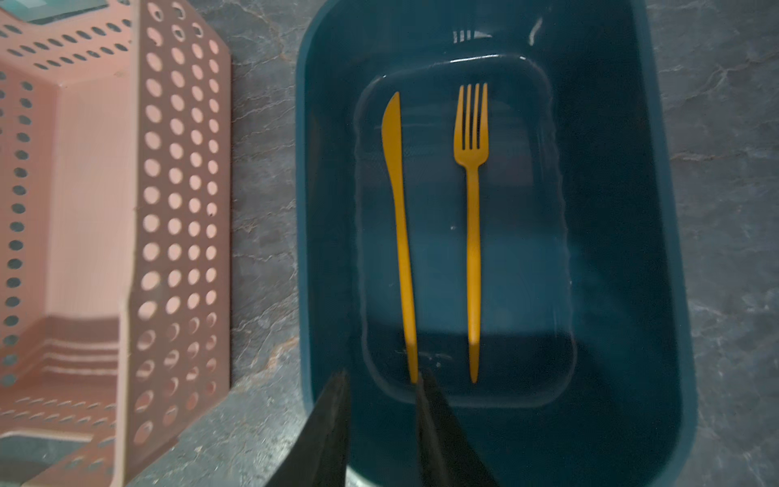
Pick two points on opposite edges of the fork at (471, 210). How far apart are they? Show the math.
True span ~ 18.3 cm
Endpoints: (471, 86), (471, 380)
Span in pixels = 380 - 86 = 294 px
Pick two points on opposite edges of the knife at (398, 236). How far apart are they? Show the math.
True span ~ 17.7 cm
Endpoints: (389, 102), (408, 372)
Span in pixels = sqrt((408 - 389)**2 + (372 - 102)**2) = 271 px
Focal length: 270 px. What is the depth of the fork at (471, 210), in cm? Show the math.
Distance from the camera = focal length * true span / span in pixels = 270 * 18.3 / 294 = 16.8 cm
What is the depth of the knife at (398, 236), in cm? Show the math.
Distance from the camera = focal length * true span / span in pixels = 270 * 17.7 / 271 = 17.6 cm
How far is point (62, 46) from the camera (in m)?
0.225
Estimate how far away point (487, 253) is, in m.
0.181
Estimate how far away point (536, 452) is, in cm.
13.9
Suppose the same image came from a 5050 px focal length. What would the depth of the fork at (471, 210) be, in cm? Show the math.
Distance from the camera = focal length * true span / span in pixels = 5050 * 18.3 / 294 = 314.3 cm
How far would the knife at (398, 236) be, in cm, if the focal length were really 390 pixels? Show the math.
Distance from the camera = focal length * true span / span in pixels = 390 * 17.7 / 271 = 25.5 cm
